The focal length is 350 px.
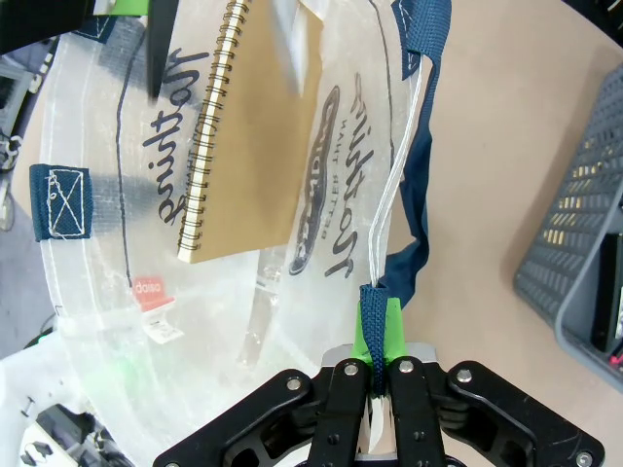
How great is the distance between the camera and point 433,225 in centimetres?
33.4

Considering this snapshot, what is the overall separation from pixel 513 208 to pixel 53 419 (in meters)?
0.918

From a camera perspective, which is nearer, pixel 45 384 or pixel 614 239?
pixel 614 239

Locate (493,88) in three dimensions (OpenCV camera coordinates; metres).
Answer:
(0.196, -0.164, 0.314)

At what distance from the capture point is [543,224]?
29.8 centimetres

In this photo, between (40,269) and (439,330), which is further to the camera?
(40,269)

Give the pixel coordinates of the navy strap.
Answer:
[421,186]

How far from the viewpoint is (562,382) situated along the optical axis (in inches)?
11.91

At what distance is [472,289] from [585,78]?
28.7 cm

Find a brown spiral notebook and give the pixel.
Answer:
[248, 127]

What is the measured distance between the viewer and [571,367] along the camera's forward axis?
0.983ft

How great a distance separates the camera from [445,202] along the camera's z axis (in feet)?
1.082

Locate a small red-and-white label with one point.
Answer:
(151,288)

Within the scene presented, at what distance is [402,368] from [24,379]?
1.920 ft

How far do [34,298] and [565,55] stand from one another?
2.007m

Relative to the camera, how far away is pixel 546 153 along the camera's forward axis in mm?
304

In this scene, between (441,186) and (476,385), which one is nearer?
(476,385)

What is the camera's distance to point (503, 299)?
1.045 ft

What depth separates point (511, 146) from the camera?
1.025 feet

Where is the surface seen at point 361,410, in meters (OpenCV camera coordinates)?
(0.015, 0.045, 0.089)
